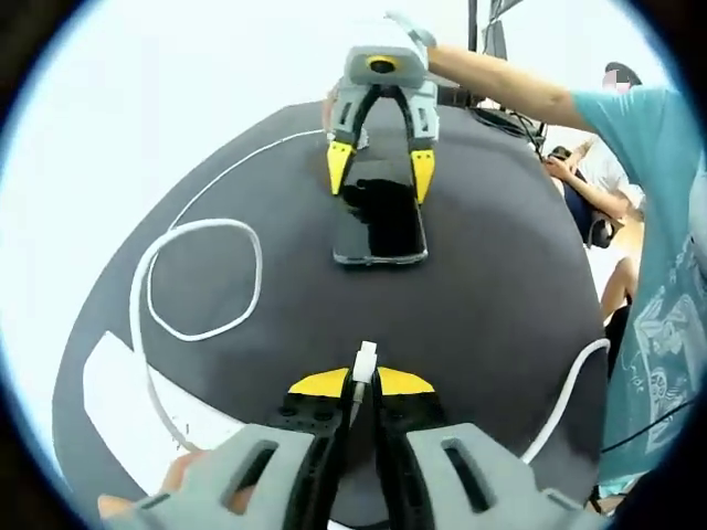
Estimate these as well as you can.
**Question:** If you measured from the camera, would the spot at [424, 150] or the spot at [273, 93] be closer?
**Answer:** spot at [424, 150]

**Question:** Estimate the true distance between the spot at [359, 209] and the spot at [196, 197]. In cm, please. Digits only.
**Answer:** 27.3

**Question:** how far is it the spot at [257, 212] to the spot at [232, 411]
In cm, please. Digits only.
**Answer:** 20.5

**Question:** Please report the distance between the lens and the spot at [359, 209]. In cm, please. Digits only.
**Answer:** 21.7

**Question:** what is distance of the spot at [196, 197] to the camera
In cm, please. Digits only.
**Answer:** 29.4

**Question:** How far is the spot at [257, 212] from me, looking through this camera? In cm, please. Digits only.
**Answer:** 24.5

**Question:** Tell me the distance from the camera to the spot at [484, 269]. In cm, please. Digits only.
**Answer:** 17.3

